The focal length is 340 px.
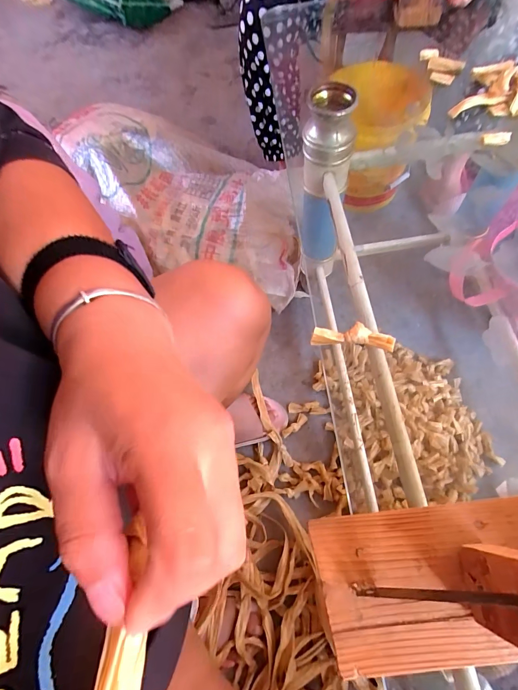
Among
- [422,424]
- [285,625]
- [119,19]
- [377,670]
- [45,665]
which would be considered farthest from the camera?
[119,19]

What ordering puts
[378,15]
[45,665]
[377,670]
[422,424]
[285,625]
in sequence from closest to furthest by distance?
[45,665] < [377,670] < [285,625] < [422,424] < [378,15]

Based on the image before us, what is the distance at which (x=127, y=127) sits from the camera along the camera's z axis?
89.1 cm

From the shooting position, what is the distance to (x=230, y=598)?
60.1cm

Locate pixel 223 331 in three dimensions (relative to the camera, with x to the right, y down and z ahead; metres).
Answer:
(-0.037, -0.013, 0.369)

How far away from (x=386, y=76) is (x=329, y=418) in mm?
847

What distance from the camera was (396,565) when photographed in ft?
0.692

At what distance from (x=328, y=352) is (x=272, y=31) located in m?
0.620

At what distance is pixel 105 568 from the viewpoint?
11.9 cm

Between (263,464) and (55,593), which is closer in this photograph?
(55,593)

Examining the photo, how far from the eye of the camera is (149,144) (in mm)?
895

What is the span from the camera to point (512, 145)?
1.764ft

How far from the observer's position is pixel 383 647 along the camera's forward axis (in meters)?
0.194

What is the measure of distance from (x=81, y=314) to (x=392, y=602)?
0.824 feet

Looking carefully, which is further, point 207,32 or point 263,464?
point 207,32

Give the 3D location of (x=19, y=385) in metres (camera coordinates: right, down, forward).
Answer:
(-0.118, 0.021, 0.176)

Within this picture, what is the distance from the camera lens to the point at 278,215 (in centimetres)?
86.5

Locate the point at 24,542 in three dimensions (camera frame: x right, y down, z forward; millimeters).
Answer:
(-114, 97, 170)

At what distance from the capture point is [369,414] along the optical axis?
68.4 cm

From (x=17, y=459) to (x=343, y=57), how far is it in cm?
116.3

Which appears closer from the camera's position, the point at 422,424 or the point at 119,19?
the point at 422,424

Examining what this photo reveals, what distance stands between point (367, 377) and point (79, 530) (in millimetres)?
675
